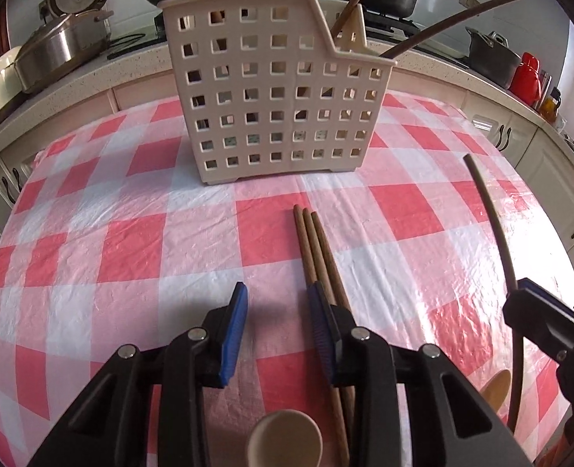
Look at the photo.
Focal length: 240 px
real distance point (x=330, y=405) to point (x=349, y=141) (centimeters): 18
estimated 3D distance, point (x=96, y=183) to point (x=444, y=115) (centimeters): 55
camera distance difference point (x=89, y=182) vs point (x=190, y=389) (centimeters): 14
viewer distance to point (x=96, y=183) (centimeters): 19
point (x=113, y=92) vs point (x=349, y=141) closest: point (x=349, y=141)
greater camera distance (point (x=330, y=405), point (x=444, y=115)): point (x=444, y=115)
